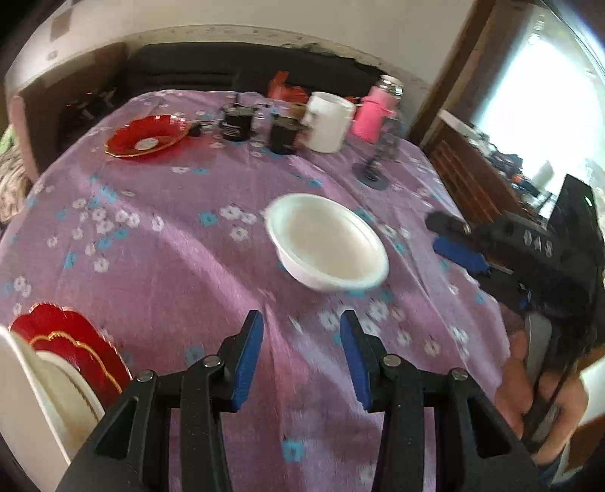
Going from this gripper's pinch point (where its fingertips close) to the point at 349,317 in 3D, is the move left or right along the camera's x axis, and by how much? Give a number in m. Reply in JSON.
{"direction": "right", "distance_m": 0.023}

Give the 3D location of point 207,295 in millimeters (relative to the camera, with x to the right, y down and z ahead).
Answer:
(-92, 39, 211)

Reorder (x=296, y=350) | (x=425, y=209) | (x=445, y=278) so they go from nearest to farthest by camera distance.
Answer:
(x=296, y=350) < (x=445, y=278) < (x=425, y=209)

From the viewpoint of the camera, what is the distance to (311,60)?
41.02 inches

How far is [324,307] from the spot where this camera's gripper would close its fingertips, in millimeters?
114

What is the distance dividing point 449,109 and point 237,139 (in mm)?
1384

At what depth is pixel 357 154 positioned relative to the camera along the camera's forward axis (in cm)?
46.2

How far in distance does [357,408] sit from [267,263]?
0.177 metres

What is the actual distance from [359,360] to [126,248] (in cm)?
26.1

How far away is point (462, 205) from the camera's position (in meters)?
0.919

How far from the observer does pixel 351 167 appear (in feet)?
1.390

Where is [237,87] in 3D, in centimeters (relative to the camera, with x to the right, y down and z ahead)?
(-38.1, -98.3, 107.0)

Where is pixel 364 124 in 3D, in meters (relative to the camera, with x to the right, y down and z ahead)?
(0.156, -0.326, 0.499)

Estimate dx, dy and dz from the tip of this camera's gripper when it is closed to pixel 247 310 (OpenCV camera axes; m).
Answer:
(-0.052, 0.017, 0.081)

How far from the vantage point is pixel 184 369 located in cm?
16.5

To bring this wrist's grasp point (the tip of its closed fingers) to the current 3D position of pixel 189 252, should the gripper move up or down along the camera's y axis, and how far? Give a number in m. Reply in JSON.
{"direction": "up", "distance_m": 0.038}

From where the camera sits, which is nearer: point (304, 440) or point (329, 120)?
point (304, 440)

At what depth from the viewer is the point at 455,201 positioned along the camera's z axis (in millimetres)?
969

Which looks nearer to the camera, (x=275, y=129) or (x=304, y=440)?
(x=304, y=440)

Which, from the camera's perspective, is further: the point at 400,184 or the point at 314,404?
the point at 400,184

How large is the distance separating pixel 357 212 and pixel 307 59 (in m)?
1.324

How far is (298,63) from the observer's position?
1047 millimetres

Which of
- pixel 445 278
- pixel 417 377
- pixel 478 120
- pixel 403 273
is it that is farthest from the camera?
pixel 478 120

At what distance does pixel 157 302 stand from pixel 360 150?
1.608 ft

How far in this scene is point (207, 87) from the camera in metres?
1.046

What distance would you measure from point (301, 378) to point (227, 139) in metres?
0.398

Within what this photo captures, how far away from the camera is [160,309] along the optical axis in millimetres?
188
